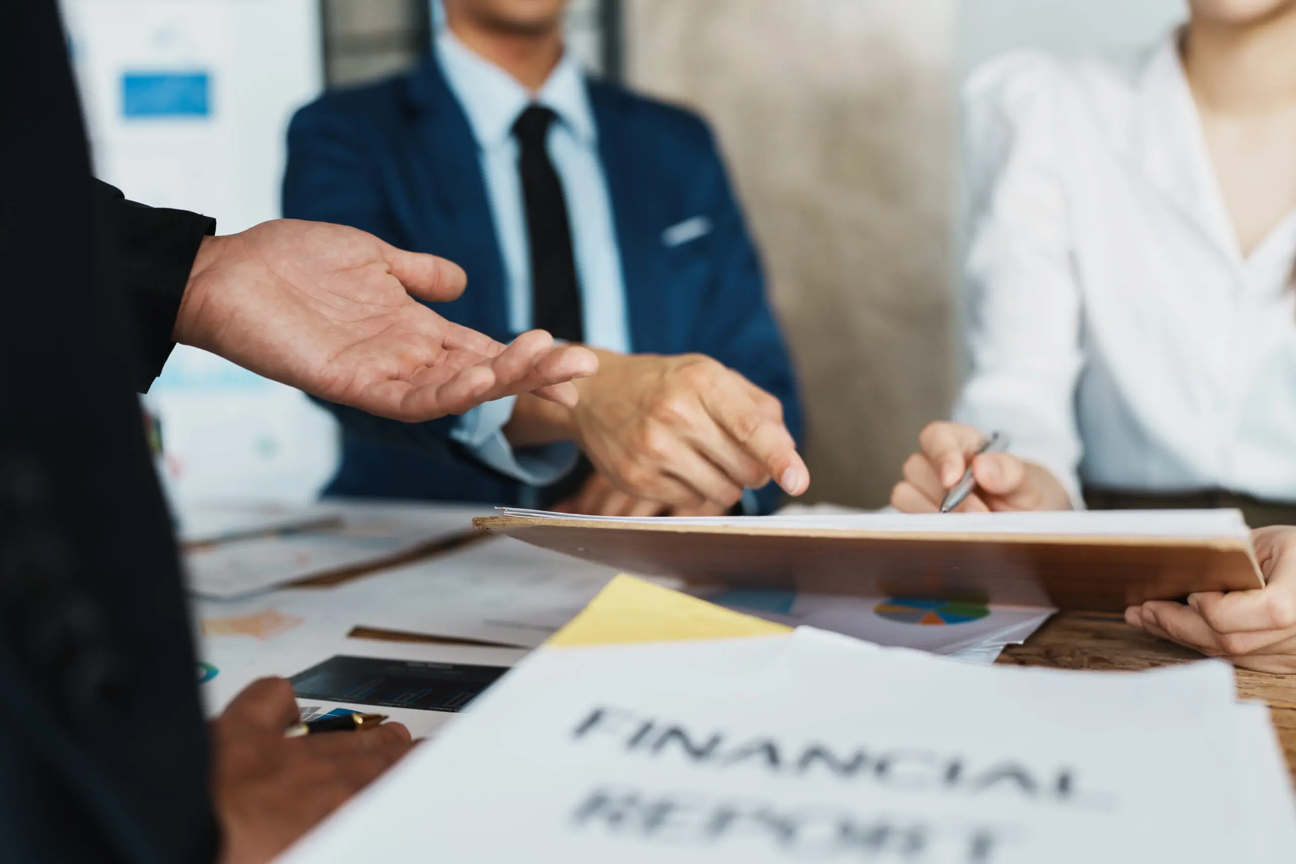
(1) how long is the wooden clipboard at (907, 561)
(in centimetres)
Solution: 32.6cm
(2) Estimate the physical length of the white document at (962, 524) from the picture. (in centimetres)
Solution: 29.4cm
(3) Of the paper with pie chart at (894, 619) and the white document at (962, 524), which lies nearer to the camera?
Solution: The white document
